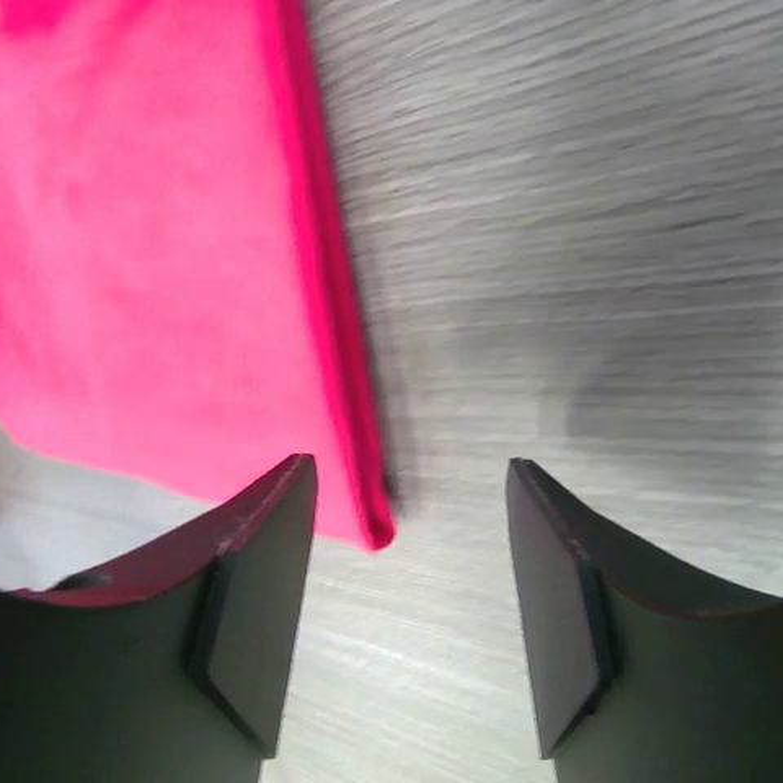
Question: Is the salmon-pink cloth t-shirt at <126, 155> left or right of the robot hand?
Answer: left

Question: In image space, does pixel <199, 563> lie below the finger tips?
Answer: yes

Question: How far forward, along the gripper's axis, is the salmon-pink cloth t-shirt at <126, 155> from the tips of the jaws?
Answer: roughly 3.5 inches

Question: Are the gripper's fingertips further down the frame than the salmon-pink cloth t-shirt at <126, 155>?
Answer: yes

